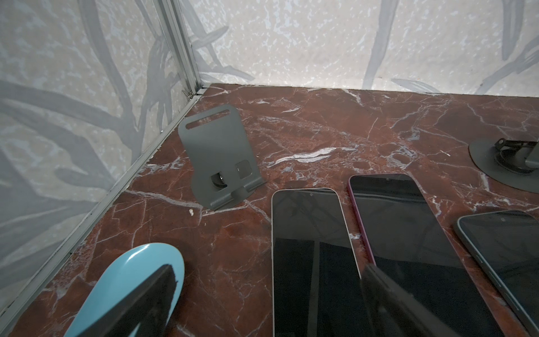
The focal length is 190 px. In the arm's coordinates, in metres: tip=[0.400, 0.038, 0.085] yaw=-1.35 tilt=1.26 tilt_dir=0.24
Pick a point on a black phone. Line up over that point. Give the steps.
Black phone: pixel (489, 230)
Where the gripper would land: (272, 309)
Error right in the picture ≈ 0.199 m
Error up in the picture ≈ 0.051 m
Picture right, in the arm's axes = (cos(yaw), sin(yaw)) = (cos(-1.35), sin(-1.35)) = (0.219, -0.976)
Picture up, in the arm's axes = (-sin(yaw), cos(yaw)) = (0.976, 0.219)
Move = error right × picture right + error up × picture up = 0.199 × (0.219, -0.976) + 0.051 × (0.976, 0.219) = (0.093, -0.183) m
New position = tip + move = (0.400, 0.038) + (0.093, -0.183) = (0.493, -0.145) m
Distance to move = √(0.093² + (-0.183)²) = 0.205 m
Lined up before moving (within 0.02 m)? 0.205 ≥ 0.02, so no
